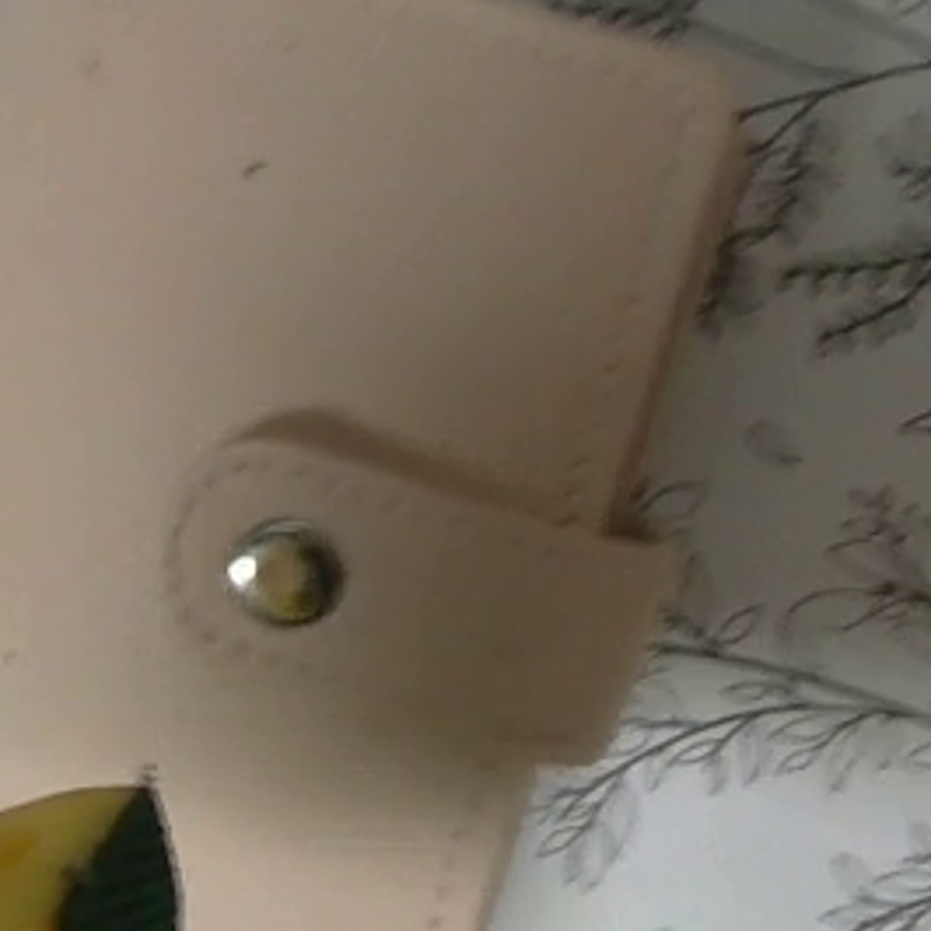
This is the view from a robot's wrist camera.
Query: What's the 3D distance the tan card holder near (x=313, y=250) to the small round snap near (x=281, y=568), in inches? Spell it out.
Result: one inch
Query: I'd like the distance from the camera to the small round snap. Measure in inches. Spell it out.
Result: five inches
